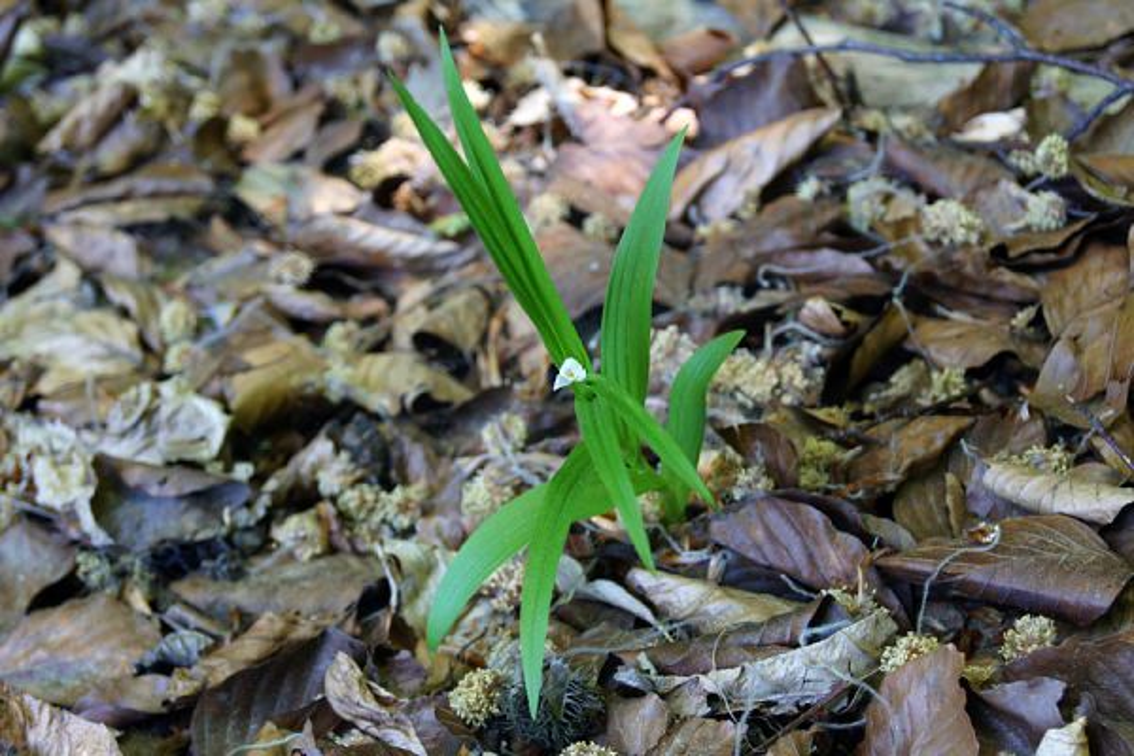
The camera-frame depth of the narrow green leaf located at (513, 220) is 21.8 inches.
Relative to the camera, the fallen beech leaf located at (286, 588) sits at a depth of 27.2 inches.
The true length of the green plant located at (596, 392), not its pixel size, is 8.8 inches.
